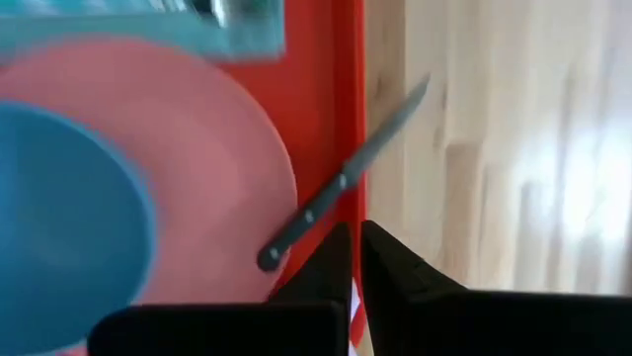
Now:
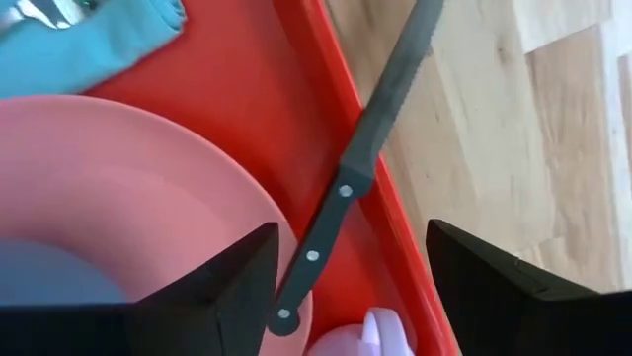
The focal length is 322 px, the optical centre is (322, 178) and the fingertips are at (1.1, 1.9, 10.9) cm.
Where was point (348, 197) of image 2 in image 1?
[342, 186]
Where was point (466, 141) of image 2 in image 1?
[406, 183]
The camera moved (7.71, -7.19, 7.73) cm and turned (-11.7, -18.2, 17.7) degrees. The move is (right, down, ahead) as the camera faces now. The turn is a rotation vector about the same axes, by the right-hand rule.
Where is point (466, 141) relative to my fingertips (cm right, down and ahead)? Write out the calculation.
Match in image 1: (406, 183)
Lens distortion: small
Corrected for the turn = (406, 183) rotated by (11.7, 18.2, -17.7) degrees = (518, 64)
Disparity in y = 64 - 141 = -77 px
Pixels from centre = 64 - 178 = -114 px
Depth = (focal length · move down - pixels from centre · move ahead) / disparity = (322 · (-7.19) - (-114) · 7.73) / (-77) = (-2315.18 - (-881.22)) / (-77) = -1433.96 / (-77) = 18.6 cm
Right of the camera = (x - centre x) · depth / focal length = (466 - 322) · 18.6 / 322 = 8.3 cm
Down from the camera = (y - centre y) · depth / focal length = (141 - 178) · 18.6 / 322 = -2.1 cm
Offset = (right, down, depth) - fingertips = (8.3, -2.1, 18.6) - (1.1, 1.9, 10.9) = (7.2, -4.0, 7.7) cm
Between the fingers? no
